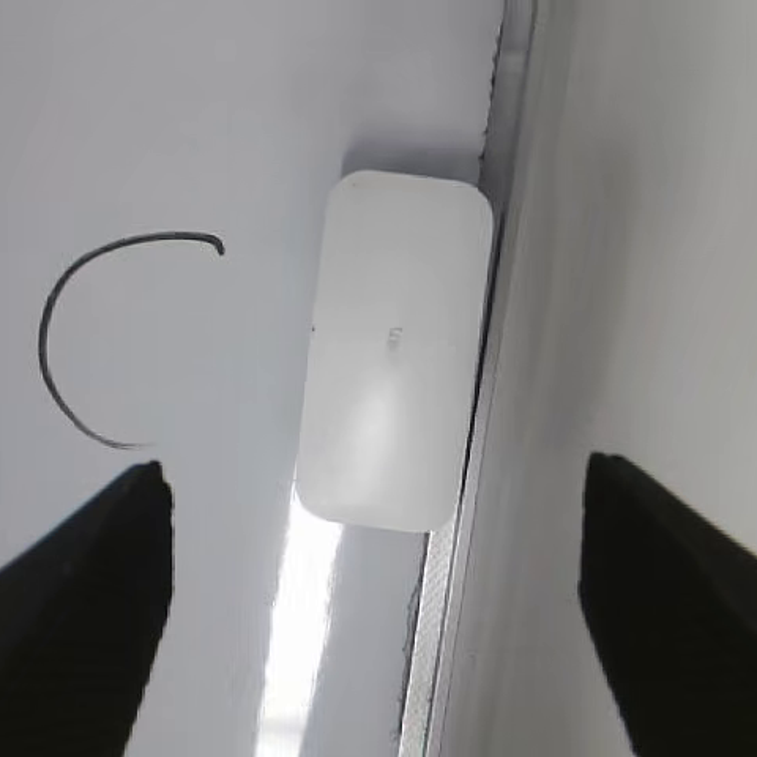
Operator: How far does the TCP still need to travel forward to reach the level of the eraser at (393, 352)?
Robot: That'd be 0.154 metres.
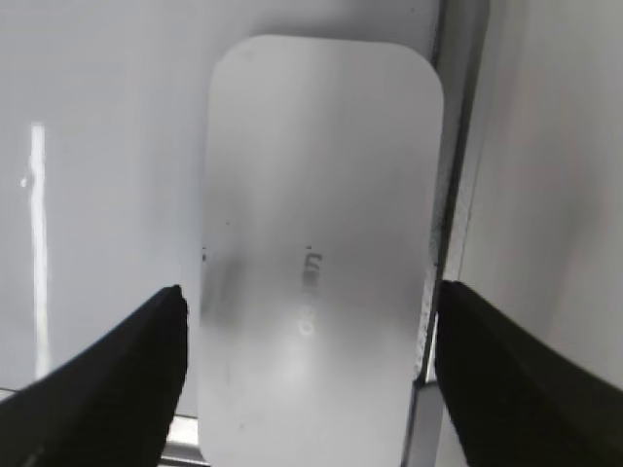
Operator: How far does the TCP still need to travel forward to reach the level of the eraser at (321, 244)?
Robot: That'd be 0.020 metres.
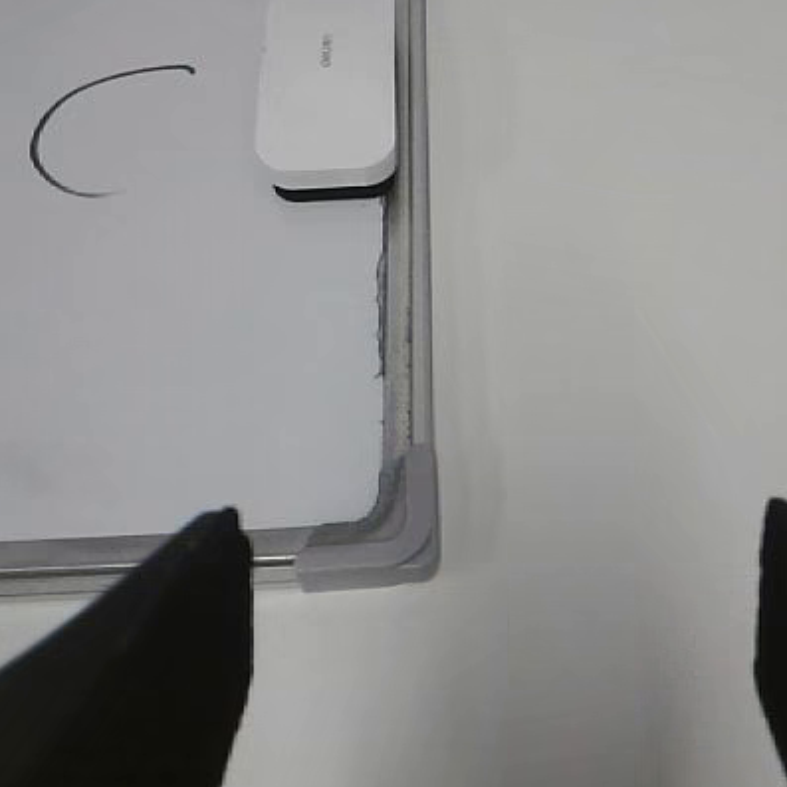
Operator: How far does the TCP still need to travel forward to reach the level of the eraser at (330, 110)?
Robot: That'd be 0.343 metres.
